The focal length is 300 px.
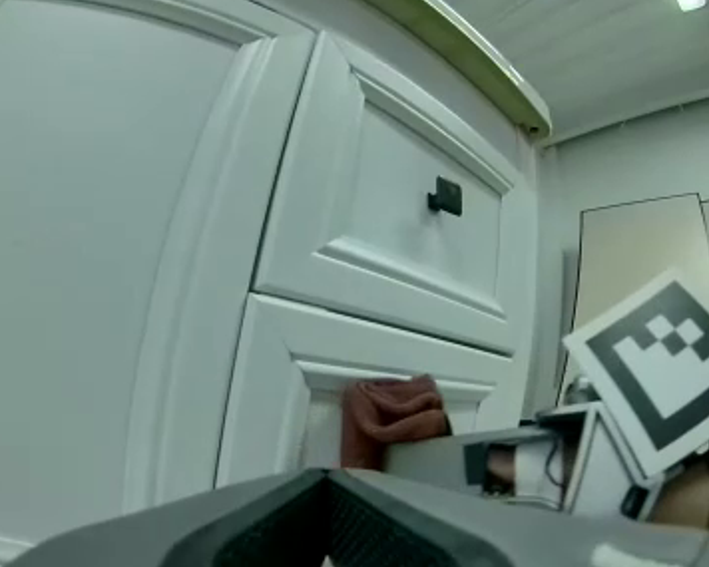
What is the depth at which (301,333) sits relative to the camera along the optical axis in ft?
0.579

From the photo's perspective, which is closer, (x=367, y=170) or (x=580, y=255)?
(x=367, y=170)

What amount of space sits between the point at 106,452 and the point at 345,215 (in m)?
0.207

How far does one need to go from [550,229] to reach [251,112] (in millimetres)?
2998

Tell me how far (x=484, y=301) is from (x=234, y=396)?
0.246 meters

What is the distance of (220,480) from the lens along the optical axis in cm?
13.8

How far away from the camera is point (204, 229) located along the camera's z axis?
0.507 ft

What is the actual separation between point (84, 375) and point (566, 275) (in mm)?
2899

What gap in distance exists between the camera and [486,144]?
0.319 metres

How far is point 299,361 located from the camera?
174 millimetres

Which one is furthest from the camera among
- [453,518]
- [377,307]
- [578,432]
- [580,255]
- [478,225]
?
[580,255]

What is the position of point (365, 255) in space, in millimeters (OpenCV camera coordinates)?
(8, -20, 213)

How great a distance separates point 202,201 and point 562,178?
327.7 centimetres

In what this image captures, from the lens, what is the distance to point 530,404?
2171 mm

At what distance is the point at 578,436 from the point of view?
0.333 feet

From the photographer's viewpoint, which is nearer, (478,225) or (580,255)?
(478,225)

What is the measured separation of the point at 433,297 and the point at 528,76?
3.020 m

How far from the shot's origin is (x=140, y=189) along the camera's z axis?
0.141 metres

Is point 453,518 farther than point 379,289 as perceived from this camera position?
No

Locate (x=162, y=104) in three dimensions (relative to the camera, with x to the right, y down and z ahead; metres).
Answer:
(-0.114, -0.114, 0.151)

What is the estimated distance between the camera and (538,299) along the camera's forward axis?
2.426 meters

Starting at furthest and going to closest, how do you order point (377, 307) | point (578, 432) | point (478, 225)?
point (478, 225), point (377, 307), point (578, 432)

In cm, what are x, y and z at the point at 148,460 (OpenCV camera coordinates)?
(-10.9, 9.3, 12.0)
